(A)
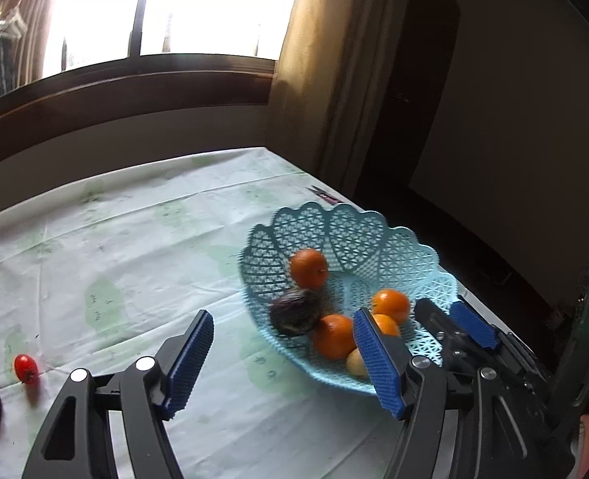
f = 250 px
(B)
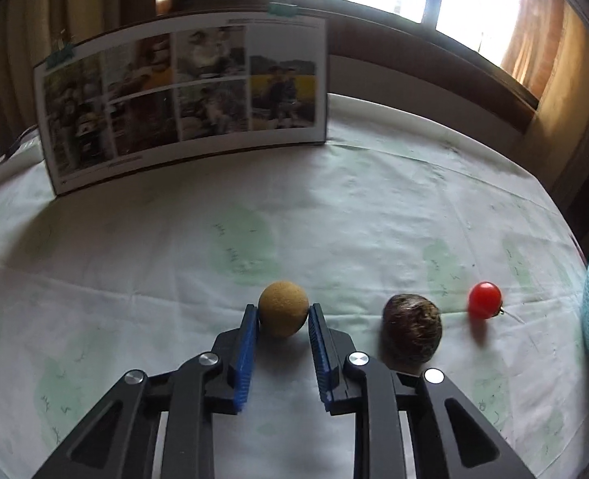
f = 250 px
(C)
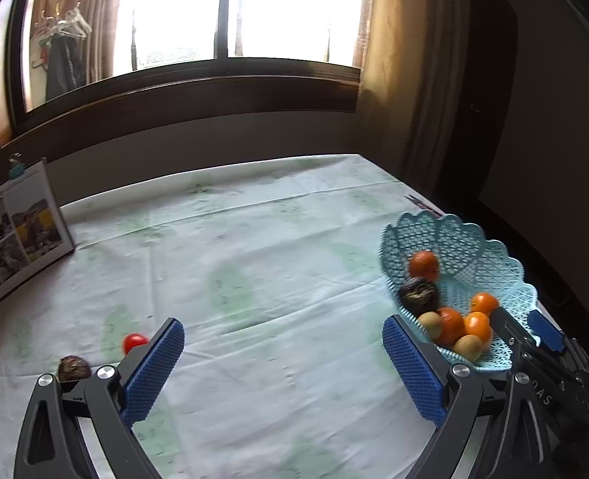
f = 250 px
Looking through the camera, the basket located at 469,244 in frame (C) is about 272 millimeters away.
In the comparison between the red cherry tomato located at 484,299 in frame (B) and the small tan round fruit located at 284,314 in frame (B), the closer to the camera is the small tan round fruit.
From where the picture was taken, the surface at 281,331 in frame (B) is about 113 millimeters away.
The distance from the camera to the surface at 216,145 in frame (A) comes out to 734 millimeters.
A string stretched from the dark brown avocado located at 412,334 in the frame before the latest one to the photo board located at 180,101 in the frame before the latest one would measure 239 millimeters.
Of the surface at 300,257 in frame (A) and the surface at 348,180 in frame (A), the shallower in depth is the surface at 300,257 in frame (A).
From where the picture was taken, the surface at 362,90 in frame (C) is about 717 millimeters away.
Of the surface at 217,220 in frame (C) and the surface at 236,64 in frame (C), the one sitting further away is the surface at 236,64 in frame (C).
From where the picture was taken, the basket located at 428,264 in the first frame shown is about 250 millimeters away.
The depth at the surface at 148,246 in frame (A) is 250 millimeters.
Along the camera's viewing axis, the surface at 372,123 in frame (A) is 1243 millimeters out.
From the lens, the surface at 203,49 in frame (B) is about 158 millimeters away.
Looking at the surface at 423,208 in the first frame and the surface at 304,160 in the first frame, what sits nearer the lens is the surface at 304,160 in the first frame.
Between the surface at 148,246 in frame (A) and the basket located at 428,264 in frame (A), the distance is 316 millimeters.
